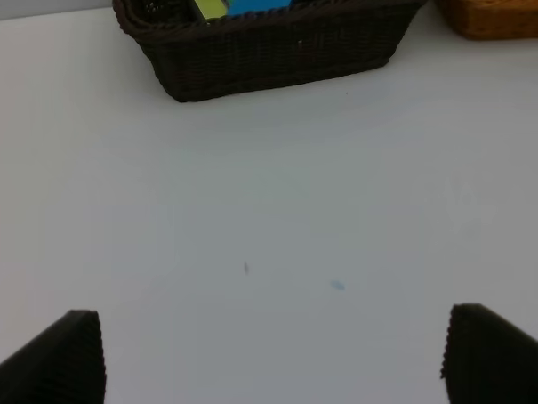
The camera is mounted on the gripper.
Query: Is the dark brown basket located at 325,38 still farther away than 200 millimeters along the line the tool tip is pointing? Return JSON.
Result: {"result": true}
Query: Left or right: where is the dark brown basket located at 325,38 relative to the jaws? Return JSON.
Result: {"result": "right"}
